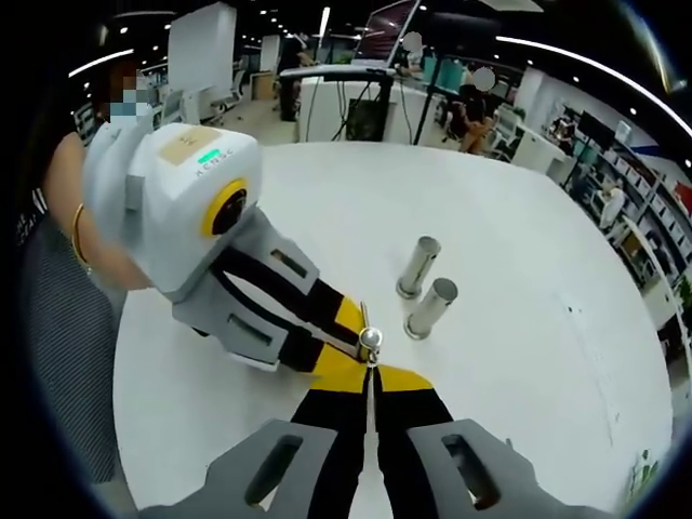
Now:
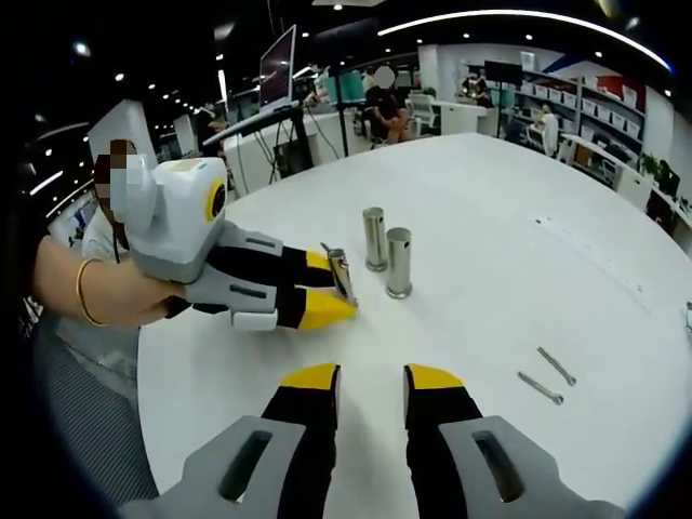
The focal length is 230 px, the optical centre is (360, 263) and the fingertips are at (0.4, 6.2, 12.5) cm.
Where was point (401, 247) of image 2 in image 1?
[441, 304]
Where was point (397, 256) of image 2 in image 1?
[433, 308]
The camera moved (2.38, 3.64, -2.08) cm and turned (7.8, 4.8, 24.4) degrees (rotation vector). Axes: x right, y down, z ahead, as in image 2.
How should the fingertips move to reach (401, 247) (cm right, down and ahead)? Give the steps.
In image 1: (441, 304)
Lens distortion: small
Corrected for the turn = (441, 304) rotated by (-7.8, -4.8, -24.4) degrees = (438, 301)
Disparity in y = 301 - 247 = 54 px
Pixels from centre = 301 - 263 = 38 px
Depth = (focal length * move down - pixels from centre * move ahead) / disparity = (230 * 3.64 - 38 * (-2.08)) / 54 = (837.2 - (-79.04)) / 54 = 916.24 / 54 = 17.0 cm
Right of the camera = (x - centre x) * depth / focal length = (401 - 360) * 17.0 / 230 = 3.0 cm
Down from the camera = (y - centre y) * depth / focal length = (247 - 263) * 17.0 / 230 = -1.2 cm
Offset = (right, down, depth) - fingertips = (3.0, -1.2, 17.0) - (0.4, 6.2, 12.5) = (2.6, -7.4, 4.5) cm
If I closed now, would that point be between the fingertips? no
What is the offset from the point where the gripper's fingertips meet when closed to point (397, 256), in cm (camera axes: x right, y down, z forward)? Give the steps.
In image 1: (433, 308)
Lens distortion: small
Corrected for the turn = (433, 308) rotated by (-7.8, -4.8, -24.4) degrees = (433, 308)
Disparity in y = 308 - 256 = 52 px
Pixels from centre = 308 - 263 = 45 px
Depth = (focal length * move down - pixels from centre * move ahead) / disparity = (230 * 3.64 - 45 * (-2.08)) / 52 = (837.2 - (-93.6)) / 52 = 930.8 / 52 = 17.9 cm
Right of the camera = (x - centre x) * depth / focal length = (397 - 360) * 17.9 / 230 = 2.9 cm
Down from the camera = (y - centre y) * depth / focal length = (256 - 263) * 17.9 / 230 = -0.5 cm
Offset = (right, down, depth) - fingertips = (2.9, -0.5, 17.9) - (0.4, 6.2, 12.5) = (2.5, -6.7, 5.4) cm
If I closed now, would that point be between the fingertips? no
